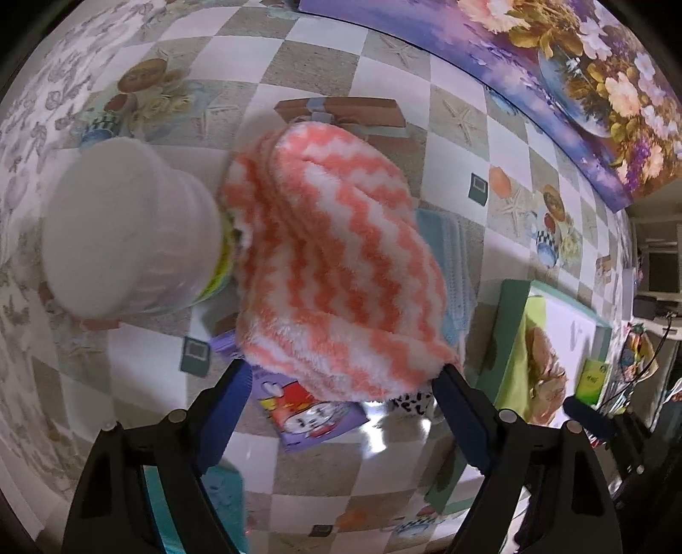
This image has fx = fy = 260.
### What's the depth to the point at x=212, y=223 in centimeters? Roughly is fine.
8

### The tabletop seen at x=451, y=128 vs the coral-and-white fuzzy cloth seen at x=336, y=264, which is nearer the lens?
coral-and-white fuzzy cloth

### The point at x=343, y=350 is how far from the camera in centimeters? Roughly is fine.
10

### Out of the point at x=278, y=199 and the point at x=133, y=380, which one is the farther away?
point at x=133, y=380

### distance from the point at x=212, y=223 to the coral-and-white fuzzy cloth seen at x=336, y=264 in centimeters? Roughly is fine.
5

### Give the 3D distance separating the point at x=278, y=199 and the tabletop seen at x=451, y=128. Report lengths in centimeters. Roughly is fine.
17

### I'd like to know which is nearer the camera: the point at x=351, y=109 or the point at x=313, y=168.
point at x=313, y=168

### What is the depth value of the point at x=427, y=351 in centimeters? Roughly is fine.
10

